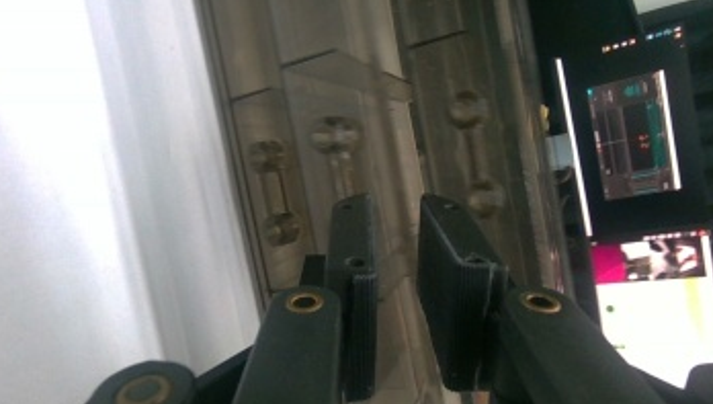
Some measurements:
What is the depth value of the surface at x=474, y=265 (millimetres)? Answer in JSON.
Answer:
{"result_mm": 74}
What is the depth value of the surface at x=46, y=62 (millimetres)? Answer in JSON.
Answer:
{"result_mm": 106}
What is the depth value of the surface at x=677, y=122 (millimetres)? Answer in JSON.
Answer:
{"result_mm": 1220}
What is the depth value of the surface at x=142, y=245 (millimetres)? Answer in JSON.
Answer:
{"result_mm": 125}
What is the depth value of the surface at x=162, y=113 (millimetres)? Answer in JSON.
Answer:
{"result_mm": 139}
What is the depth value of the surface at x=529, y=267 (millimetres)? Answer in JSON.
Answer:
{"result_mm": 118}
